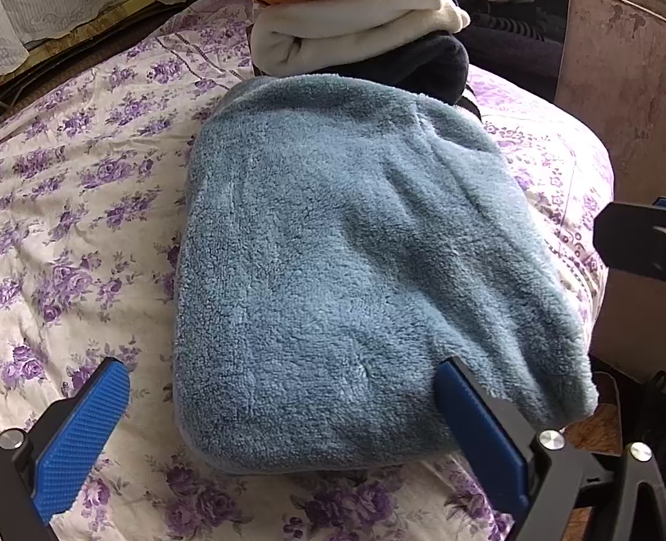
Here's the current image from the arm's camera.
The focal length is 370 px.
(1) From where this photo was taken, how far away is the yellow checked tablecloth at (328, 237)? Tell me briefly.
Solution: I can't spot any yellow checked tablecloth.
(2) Point to a floral bed cover.
Solution: (2, 285)
